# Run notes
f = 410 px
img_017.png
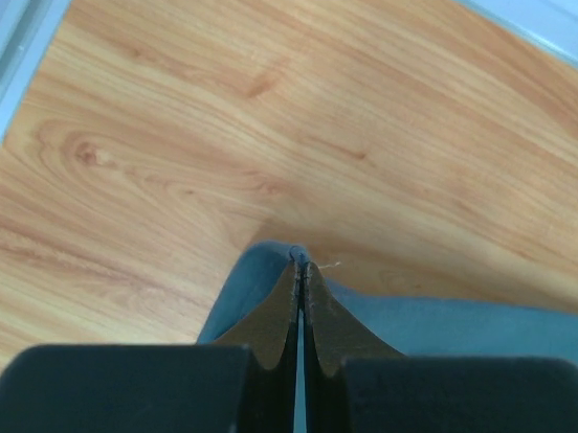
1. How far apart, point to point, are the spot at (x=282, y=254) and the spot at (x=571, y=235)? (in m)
0.154m.
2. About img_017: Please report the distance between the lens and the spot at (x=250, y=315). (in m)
0.098m.
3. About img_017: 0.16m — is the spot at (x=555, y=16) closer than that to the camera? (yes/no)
No.
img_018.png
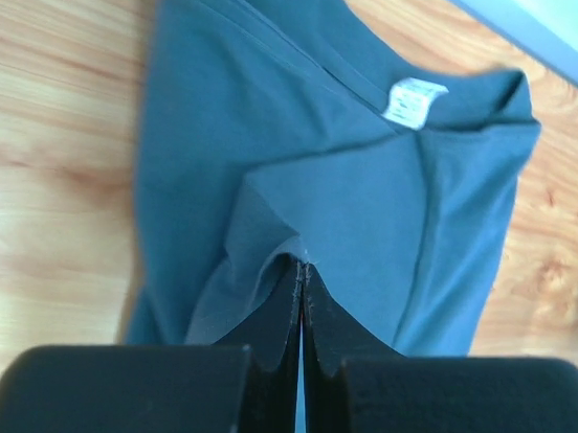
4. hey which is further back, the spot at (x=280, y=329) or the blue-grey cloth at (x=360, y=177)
The blue-grey cloth at (x=360, y=177).
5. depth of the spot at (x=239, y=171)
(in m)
0.176m.
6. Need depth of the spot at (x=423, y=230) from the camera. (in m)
0.238m.
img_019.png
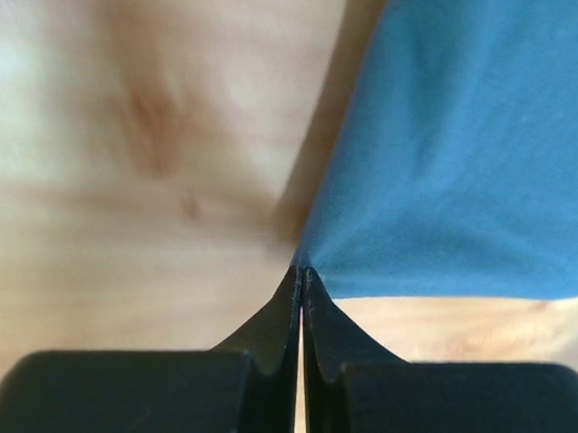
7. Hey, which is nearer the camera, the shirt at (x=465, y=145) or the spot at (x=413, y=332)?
The shirt at (x=465, y=145).
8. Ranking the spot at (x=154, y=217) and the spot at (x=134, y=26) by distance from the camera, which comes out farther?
The spot at (x=154, y=217).
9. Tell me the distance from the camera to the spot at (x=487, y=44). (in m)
0.131m.
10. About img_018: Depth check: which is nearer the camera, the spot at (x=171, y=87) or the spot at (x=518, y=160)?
The spot at (x=171, y=87).
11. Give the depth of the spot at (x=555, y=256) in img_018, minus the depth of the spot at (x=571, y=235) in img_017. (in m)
0.141m.
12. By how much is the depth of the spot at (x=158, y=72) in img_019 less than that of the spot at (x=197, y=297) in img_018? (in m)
0.069m.
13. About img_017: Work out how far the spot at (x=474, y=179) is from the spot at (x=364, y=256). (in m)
0.070m.
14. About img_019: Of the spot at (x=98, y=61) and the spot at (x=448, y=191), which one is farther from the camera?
The spot at (x=448, y=191).
